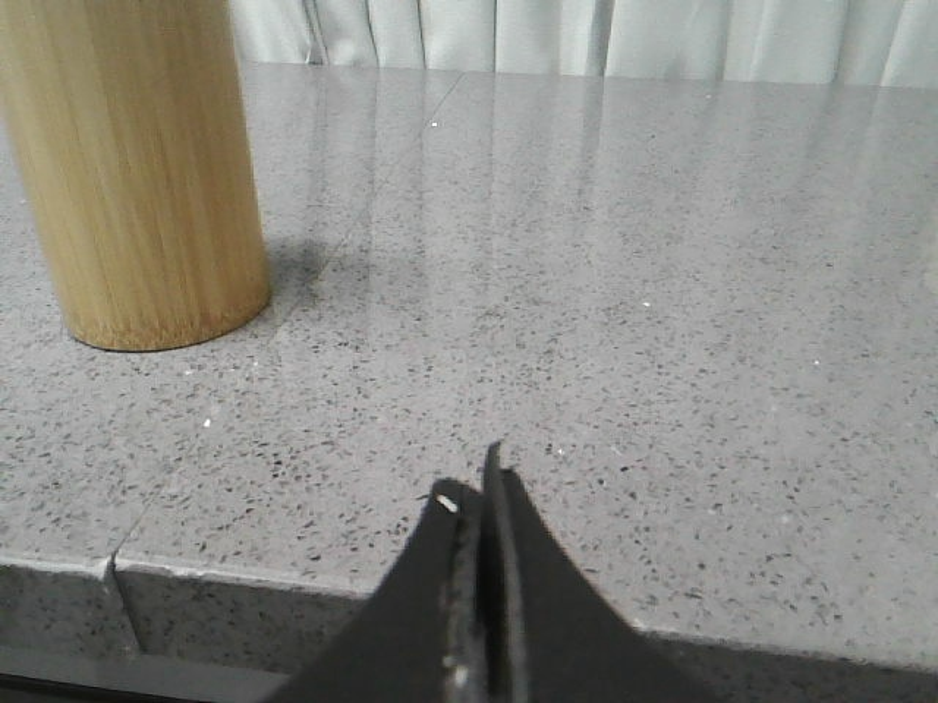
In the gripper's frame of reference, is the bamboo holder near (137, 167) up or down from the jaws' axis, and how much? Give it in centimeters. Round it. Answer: up: 4 centimeters
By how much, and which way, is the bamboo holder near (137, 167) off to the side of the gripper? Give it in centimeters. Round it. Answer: left: 11 centimeters
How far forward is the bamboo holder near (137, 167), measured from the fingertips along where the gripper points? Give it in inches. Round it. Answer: ~6 inches
